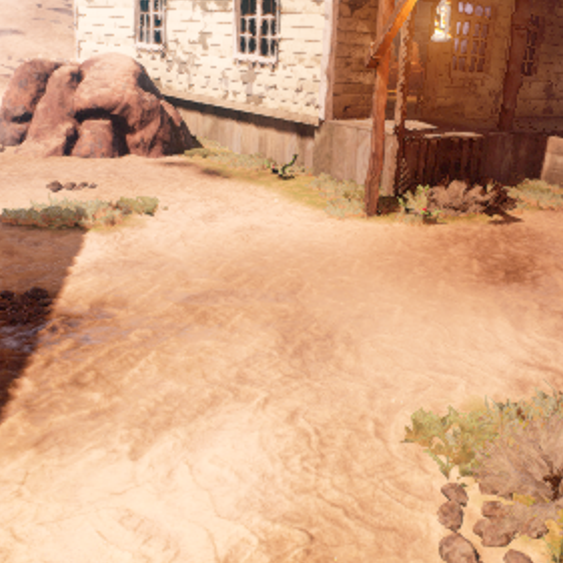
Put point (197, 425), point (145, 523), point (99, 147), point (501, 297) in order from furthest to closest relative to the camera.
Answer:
point (99, 147), point (501, 297), point (197, 425), point (145, 523)

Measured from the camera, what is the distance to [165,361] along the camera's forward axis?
4.71 meters

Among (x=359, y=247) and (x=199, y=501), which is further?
(x=359, y=247)

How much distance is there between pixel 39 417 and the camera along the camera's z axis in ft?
13.2

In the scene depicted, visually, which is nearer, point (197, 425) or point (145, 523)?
point (145, 523)

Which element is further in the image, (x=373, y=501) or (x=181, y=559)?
(x=373, y=501)

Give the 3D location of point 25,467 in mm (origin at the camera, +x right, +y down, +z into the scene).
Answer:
(-1287, 957, 3526)

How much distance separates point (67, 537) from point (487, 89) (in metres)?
13.2

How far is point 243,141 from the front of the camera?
13189 mm

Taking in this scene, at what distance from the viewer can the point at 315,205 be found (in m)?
9.36

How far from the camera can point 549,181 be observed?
11.9 meters

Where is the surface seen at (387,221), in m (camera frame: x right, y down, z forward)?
(1.50, -0.83, 8.70)

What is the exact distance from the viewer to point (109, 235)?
296 inches

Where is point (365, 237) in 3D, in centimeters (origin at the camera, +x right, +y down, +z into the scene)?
(109, -55, 795)

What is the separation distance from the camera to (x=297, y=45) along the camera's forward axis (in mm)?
11217

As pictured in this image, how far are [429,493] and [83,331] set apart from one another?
3017 mm

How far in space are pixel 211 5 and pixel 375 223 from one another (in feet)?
22.8

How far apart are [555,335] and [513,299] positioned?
83cm

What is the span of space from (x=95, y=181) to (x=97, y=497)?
7669 mm

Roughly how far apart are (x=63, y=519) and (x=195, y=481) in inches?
24.5

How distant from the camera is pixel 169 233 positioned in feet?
25.4

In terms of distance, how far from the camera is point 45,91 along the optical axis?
12.7 meters

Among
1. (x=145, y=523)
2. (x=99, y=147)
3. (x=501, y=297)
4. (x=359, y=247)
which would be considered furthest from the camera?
(x=99, y=147)
